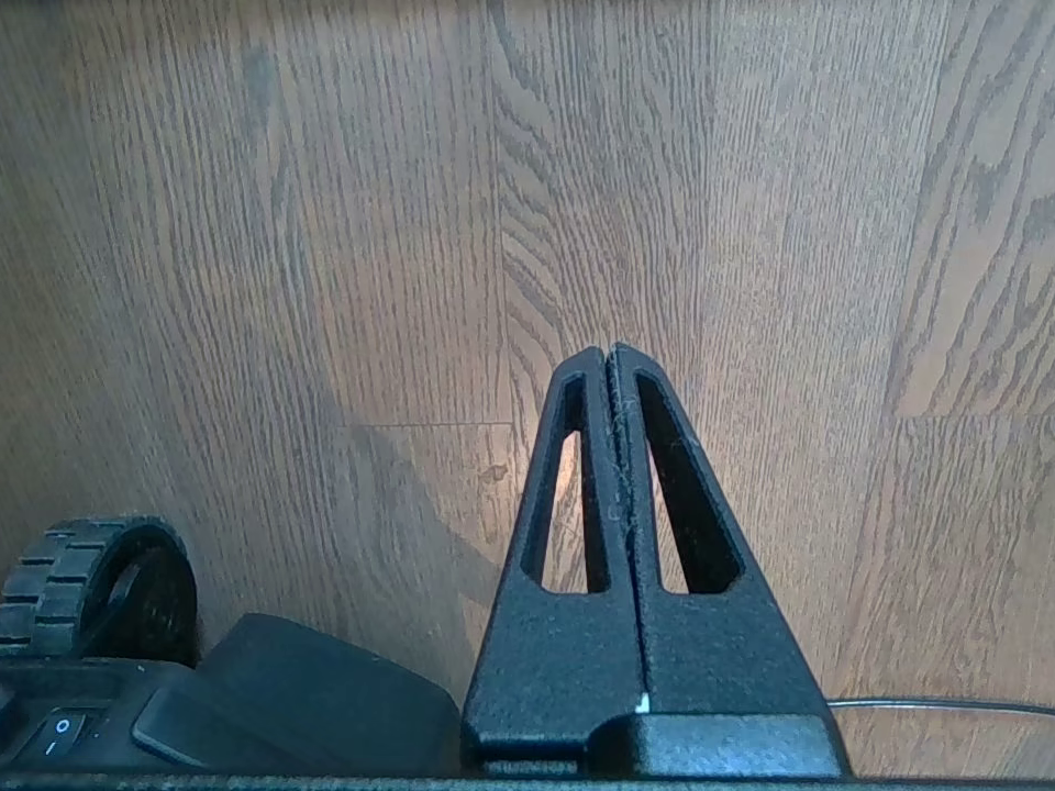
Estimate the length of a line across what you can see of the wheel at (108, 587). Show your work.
Actual size ~ 12.0 cm
Edge pixels: (4, 584), (194, 591)
Size in pixels = sqrt((194 - 4)**2 + (591 - 584)**2) = 190 px
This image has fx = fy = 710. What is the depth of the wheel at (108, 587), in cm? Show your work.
Distance = focal length * actual size / size in pixels = 710 * 12.0 / 190 = 44.8 cm
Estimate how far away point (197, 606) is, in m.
0.54
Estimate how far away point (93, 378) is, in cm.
48.7
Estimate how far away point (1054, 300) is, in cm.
43.7
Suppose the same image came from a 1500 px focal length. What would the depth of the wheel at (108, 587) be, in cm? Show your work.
Distance = focal length * actual size / size in pixels = 1500 * 12.0 / 190 = 94.7 cm
